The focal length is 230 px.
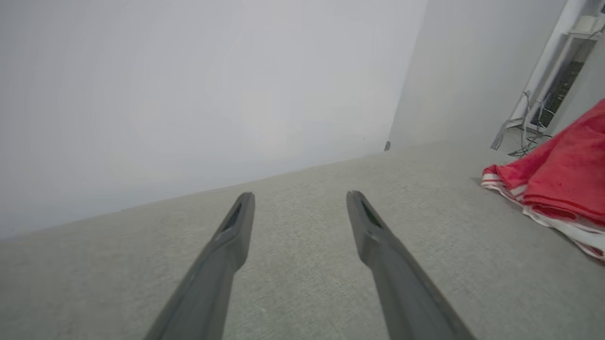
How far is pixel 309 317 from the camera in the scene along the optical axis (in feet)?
0.565

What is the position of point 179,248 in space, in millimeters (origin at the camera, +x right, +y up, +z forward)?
(-118, -84, 226)

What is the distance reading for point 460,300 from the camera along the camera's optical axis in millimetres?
188

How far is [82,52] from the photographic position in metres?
0.293

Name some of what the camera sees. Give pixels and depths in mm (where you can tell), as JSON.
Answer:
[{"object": "garment", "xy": [562, 174]}, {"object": "white wall", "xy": [213, 94], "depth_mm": 406}]

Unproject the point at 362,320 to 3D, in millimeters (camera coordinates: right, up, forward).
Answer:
(47, -119, 171)

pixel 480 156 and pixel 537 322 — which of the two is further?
pixel 480 156

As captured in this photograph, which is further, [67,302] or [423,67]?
[423,67]

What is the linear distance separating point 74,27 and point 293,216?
0.358m

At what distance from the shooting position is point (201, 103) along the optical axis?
1.323 feet

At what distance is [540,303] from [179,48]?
0.518 m

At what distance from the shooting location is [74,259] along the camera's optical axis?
21.2 cm

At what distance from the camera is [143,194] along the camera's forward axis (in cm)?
43.0

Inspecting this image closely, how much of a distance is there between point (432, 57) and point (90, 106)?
82.1cm

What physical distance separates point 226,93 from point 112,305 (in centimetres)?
33.8

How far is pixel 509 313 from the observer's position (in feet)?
0.593

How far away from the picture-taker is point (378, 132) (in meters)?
0.668

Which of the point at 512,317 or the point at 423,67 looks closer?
the point at 512,317
